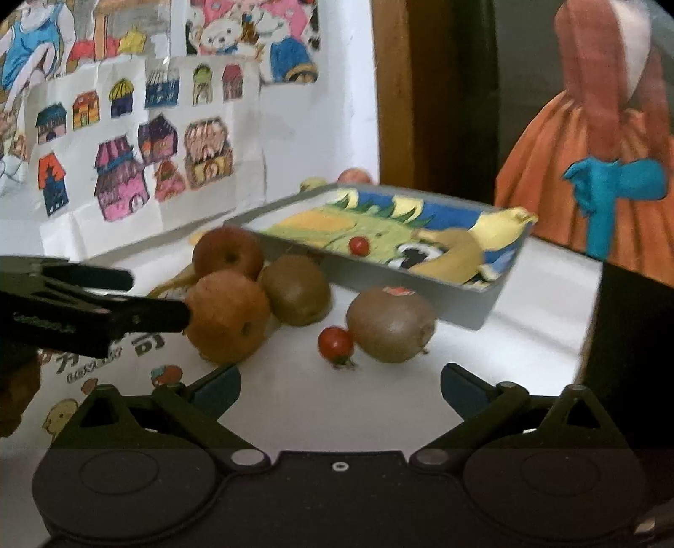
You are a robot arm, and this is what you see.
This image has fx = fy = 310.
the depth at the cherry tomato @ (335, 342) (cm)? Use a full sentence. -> The cherry tomato @ (335, 342) sits 21.5 centimeters from the camera.
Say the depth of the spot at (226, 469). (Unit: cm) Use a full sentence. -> Seen from the camera, the spot at (226, 469) lies at a depth of 5.0 centimeters.
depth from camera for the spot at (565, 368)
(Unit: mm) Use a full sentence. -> From the viewpoint of this photo, the spot at (565, 368) is 184 millimeters away.
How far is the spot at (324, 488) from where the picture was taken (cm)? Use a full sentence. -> From the lens, the spot at (324, 488) is about 4.8 centimeters away.
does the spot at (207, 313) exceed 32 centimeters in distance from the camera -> Nope.
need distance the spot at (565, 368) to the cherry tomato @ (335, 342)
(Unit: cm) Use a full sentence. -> The real-world distance between the spot at (565, 368) and the cherry tomato @ (335, 342) is approximately 17.3 centimeters.
